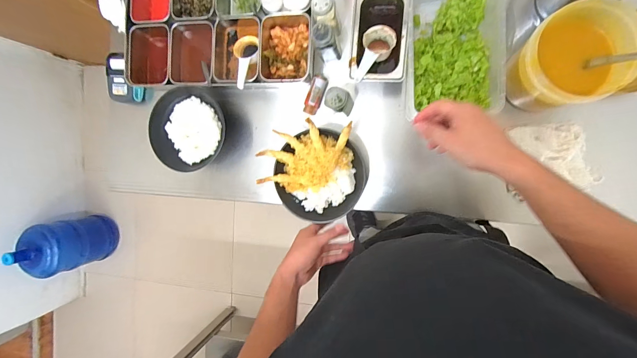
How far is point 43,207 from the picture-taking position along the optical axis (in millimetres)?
1381

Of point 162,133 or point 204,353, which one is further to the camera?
point 204,353

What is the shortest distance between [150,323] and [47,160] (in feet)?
3.17

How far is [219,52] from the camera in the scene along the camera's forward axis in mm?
671

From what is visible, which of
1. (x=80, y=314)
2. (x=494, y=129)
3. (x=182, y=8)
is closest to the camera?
(x=494, y=129)

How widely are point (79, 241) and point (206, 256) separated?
549 mm

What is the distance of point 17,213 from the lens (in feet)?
4.16

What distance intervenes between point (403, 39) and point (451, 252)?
397 millimetres

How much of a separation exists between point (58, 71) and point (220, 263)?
45.27 inches

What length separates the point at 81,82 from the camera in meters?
1.52

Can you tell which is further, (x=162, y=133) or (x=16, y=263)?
(x=16, y=263)

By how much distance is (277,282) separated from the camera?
0.50m

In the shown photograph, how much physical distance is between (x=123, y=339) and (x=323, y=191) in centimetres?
170.5

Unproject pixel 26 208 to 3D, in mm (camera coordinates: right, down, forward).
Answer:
(-1222, 124, 1301)

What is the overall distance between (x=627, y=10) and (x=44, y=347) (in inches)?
99.26

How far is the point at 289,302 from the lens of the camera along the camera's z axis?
50.3 centimetres

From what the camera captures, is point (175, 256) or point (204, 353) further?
point (175, 256)

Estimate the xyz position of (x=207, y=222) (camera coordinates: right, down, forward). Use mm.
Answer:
(-523, 203, 1467)

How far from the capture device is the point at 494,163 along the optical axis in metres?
0.37

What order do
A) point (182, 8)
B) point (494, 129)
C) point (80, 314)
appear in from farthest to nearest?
point (80, 314) > point (182, 8) > point (494, 129)

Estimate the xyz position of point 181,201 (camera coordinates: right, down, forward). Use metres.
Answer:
(-0.611, 0.101, 1.385)

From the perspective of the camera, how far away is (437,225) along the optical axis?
484mm

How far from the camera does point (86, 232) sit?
4.673 ft
